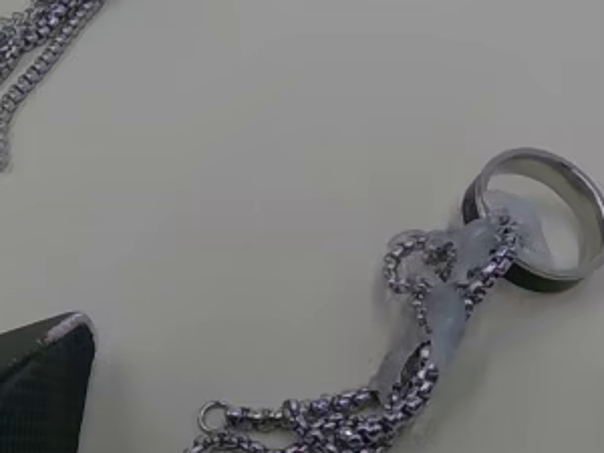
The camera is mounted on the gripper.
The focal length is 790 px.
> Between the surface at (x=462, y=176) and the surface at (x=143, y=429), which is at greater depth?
the surface at (x=462, y=176)
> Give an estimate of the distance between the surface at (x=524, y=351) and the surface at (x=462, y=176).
3.3 cm
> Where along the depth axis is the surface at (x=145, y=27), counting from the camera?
15.6 cm
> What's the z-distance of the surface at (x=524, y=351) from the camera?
10.4 cm
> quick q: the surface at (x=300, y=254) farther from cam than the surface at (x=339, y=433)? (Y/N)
Y
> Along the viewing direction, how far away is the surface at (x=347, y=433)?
9.5 cm
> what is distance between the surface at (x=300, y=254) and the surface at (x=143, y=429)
3.4 cm
